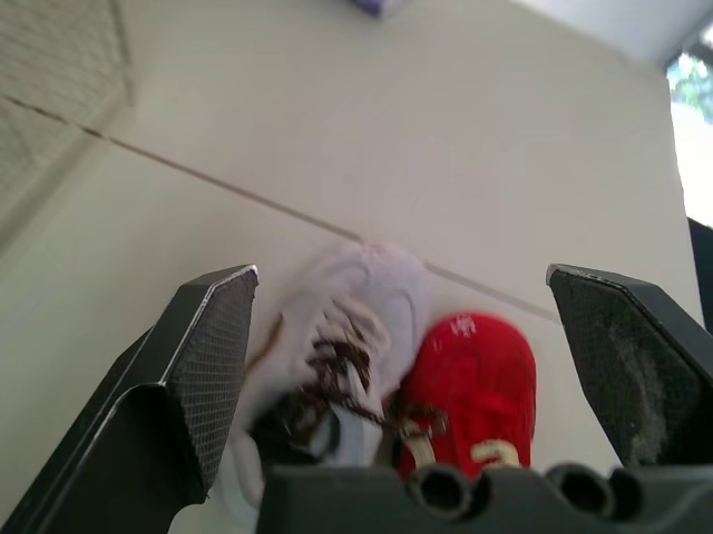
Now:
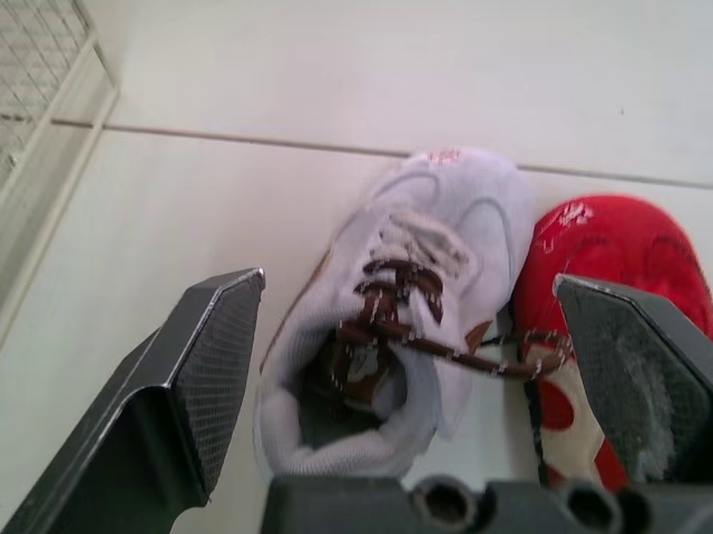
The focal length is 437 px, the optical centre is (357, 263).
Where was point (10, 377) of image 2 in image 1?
out of view
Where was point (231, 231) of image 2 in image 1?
[195, 262]
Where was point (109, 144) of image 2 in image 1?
[113, 157]
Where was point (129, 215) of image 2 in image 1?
[114, 224]
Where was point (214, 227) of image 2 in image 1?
[182, 254]
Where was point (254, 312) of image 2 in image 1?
on the gripper
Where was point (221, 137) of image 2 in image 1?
[208, 179]
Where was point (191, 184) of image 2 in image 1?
[172, 212]
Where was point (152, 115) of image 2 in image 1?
[155, 142]
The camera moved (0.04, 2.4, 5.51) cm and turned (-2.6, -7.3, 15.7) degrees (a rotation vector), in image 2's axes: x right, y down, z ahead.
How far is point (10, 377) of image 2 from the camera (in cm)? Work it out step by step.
In image 1: out of view, so can't triangulate
Estimated depth ≈ 17.7 cm
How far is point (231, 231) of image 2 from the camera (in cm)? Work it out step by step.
In image 1: (195, 262)
Lens distortion: small
With the camera's turn undone = (195, 262) rotated by (2.6, 7.3, -15.7) degrees = (258, 278)
Parallax in y = 278 − 231 = 47 px
Pixels from centre = 278 − 263 = 15 px
Depth = (focal length × move down − pixels from centre × move ahead) / parallax = (437 × 2.4 − 15 × 5.51) / 47 = (1048.8 − 82.65) / 47 = 966.15 / 47 = 20.6 cm
